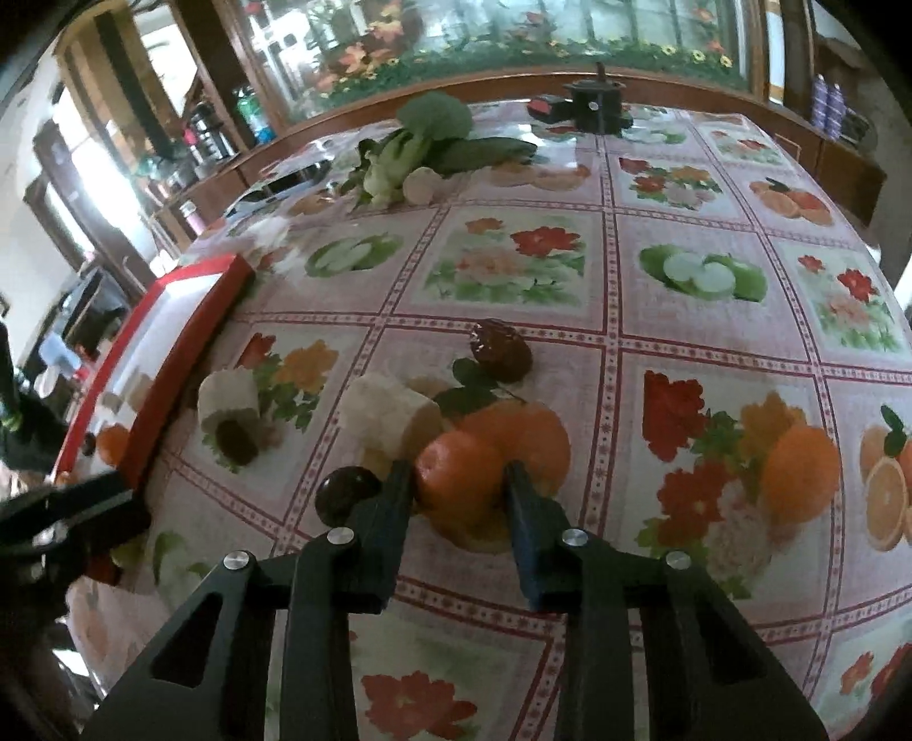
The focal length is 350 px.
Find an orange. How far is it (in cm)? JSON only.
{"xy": [460, 469], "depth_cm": 10.6}
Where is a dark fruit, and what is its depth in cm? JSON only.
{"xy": [349, 484], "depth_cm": 12.2}
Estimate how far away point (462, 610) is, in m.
0.105
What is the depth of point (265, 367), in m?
0.197
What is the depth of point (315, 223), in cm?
29.8
